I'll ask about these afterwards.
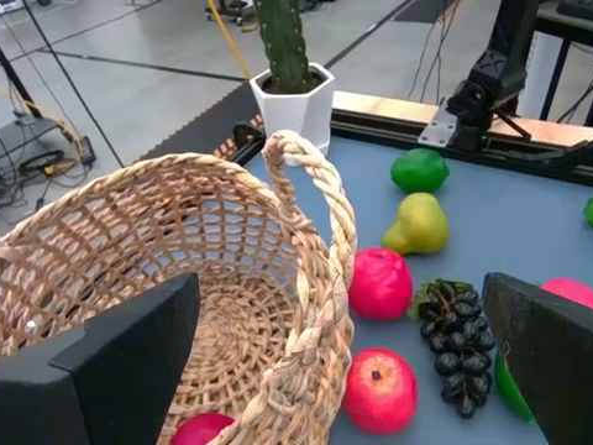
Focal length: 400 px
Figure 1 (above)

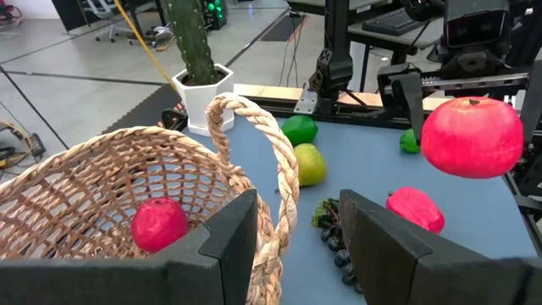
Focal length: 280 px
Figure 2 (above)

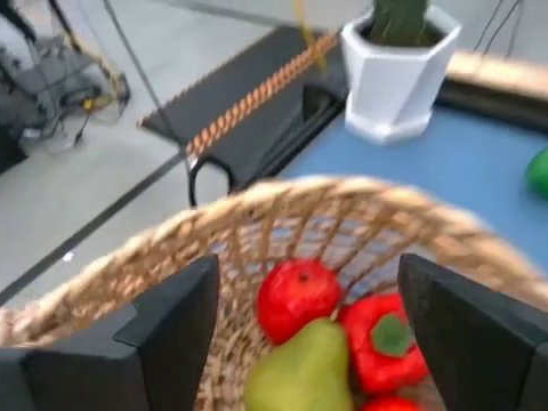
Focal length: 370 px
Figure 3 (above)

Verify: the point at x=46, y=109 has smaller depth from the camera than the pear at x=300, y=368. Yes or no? No
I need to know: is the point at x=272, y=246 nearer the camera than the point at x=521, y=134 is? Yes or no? Yes
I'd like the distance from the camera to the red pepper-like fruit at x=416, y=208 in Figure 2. 40.9 centimeters
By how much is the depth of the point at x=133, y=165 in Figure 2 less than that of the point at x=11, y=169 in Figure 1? 222.6 centimeters
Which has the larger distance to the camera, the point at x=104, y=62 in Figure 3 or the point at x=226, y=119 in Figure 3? The point at x=104, y=62 in Figure 3
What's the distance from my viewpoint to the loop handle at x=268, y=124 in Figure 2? 15.6 centimeters
